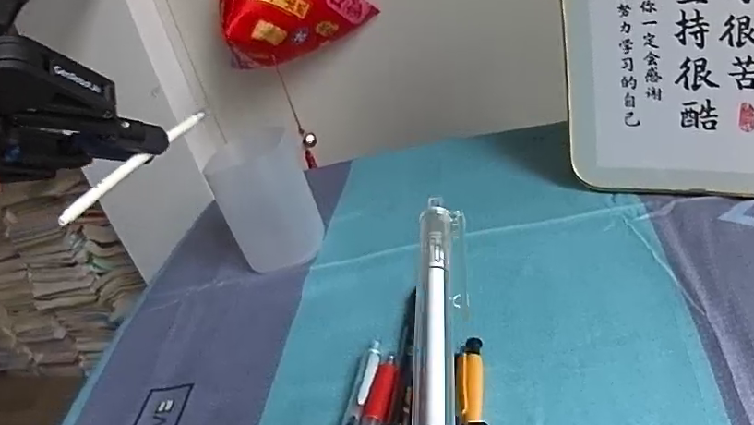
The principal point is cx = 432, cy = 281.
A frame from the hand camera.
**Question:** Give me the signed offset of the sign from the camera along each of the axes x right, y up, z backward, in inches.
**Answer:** [7.3, 8.2, -13.3]

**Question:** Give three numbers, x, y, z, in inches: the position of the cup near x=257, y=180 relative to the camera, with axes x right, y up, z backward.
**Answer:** [-4.9, 3.2, -15.5]

